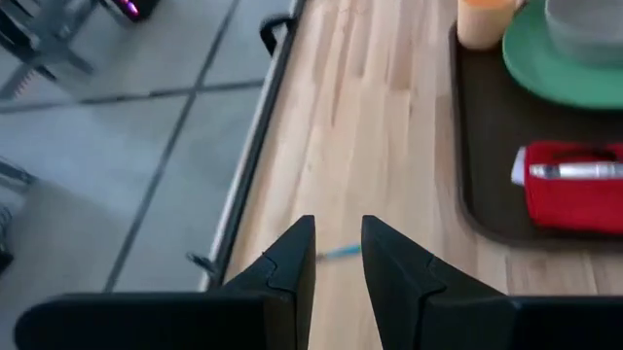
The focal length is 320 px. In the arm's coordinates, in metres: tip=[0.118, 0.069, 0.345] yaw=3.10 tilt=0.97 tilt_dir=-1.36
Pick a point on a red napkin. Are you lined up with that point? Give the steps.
Red napkin: at (571, 204)
Spot straight below the gripper: (420, 339)
Gap right in the picture ~ 0.210 m
Gap up in the picture ~ 0.141 m
Picture right, in the arm's axes = (cos(yaw), sin(yaw)) = (cos(3.10), sin(3.10)) = (-0.999, 0.042)
Picture up, in the arm's axes = (-sin(yaw), cos(yaw)) = (-0.042, -0.999)
Move = gap right * picture right + gap up * picture up = 0.210 * (-0.999, 0.042) + 0.141 * (-0.042, -0.999) = (-0.216, -0.132) m
New position = tip + move = (0.118, 0.069) + (-0.216, -0.132) = (-0.098, -0.063) m
Length of the move = sqrt((-0.216)**2 + (-0.132)**2) = 0.253 m
Lined up (within 0.02 m)? 0.253 >= 0.02, so no
